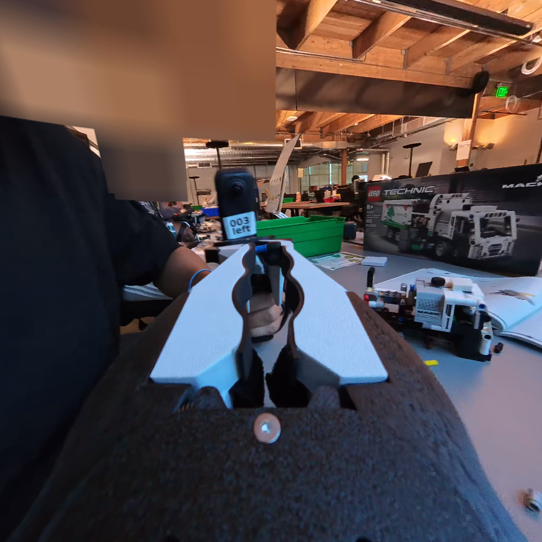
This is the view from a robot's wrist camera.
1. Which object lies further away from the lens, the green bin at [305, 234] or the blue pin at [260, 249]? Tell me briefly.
The green bin, by depth.
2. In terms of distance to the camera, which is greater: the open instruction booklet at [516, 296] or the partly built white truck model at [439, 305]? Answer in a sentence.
It's the open instruction booklet.
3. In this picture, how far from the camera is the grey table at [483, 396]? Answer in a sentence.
I'd say 19.0 cm.
